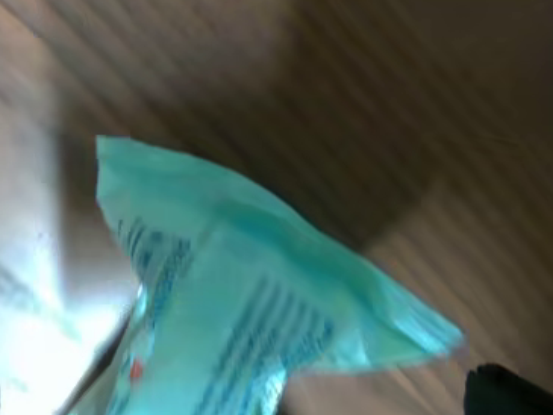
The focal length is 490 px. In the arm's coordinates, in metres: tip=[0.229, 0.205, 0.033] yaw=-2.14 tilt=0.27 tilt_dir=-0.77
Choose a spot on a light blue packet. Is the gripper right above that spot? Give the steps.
Light blue packet: at (265, 306)
Going straight down, the gripper lands at: (225, 387)
Error right in the picture: about 0.008 m
Error up in the picture: about 0.015 m
Picture right, in the arm's axes = (cos(yaw), sin(yaw)) = (cos(-2.14), sin(-2.14)) = (-0.539, -0.842)
Picture up, in the arm's axes = (-sin(yaw), cos(yaw)) = (0.842, -0.539)
Move = error right * picture right + error up * picture up = 0.008 * (-0.539, -0.842) + 0.015 * (0.842, -0.539) = (0.008, -0.015) m
New position = tip + move = (0.229, 0.205) + (0.008, -0.015) = (0.237, 0.190) m
Distance to move = sqrt(0.008^2 + (-0.015)^2) = 0.017 m
Lined up (within 0.02 m)? 0.017 < 0.02, so yes
